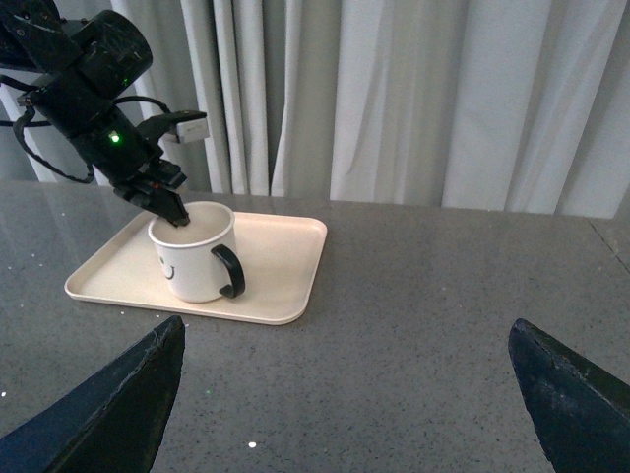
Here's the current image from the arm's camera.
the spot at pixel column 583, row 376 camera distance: 8 centimeters
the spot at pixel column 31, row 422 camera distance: 6 centimeters
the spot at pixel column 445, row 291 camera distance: 49 centimeters
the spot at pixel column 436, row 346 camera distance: 41 centimeters
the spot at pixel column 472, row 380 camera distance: 37 centimeters
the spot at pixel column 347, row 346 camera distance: 41 centimeters
